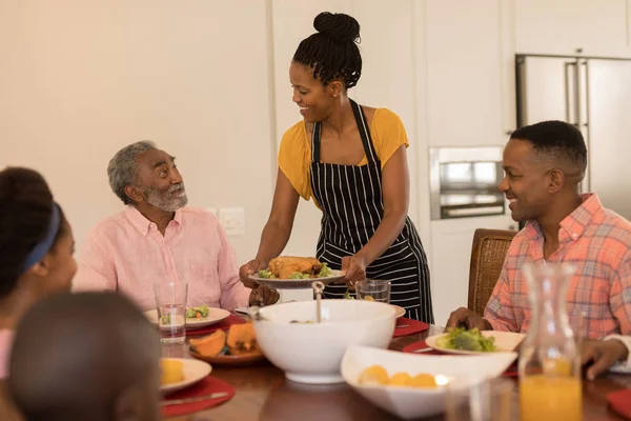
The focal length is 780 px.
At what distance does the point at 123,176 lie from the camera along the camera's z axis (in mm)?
2787

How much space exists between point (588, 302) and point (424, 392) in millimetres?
790

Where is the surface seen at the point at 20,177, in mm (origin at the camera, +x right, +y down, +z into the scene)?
(-497, -56, 1313)

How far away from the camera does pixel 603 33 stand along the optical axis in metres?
4.73

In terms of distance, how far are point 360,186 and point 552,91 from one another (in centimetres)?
225

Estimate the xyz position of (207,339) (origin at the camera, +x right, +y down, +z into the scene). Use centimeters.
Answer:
(-23, 27, 165)

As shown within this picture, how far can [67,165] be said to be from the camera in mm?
3279

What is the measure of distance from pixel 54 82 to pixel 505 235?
1984 millimetres

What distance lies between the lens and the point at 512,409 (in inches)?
45.9

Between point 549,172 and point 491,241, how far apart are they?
52 cm

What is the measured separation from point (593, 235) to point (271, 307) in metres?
0.77

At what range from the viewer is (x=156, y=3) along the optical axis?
3453 millimetres

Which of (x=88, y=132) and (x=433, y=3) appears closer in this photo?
(x=88, y=132)

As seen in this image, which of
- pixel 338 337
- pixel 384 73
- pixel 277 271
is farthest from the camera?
pixel 384 73

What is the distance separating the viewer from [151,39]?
345cm

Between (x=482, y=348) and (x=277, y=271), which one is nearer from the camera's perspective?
(x=482, y=348)

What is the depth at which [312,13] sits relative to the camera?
3.79 meters

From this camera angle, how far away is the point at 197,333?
199 centimetres

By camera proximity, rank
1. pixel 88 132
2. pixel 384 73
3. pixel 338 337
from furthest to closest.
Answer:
pixel 384 73, pixel 88 132, pixel 338 337

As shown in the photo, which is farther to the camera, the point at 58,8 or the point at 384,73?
the point at 384,73

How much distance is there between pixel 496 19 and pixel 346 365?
351cm

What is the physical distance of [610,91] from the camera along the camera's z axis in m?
4.64

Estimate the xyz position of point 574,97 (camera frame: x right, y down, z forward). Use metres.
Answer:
(1.51, -0.66, 4.55)
